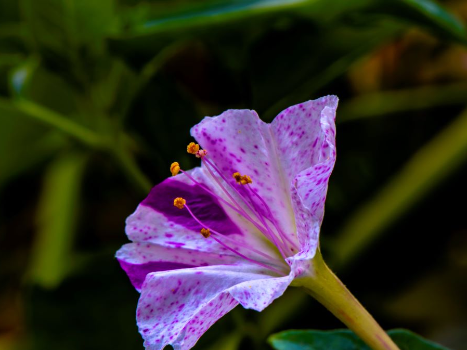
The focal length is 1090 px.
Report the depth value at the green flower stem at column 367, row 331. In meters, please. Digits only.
0.121
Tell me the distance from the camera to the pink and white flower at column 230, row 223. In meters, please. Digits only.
0.135
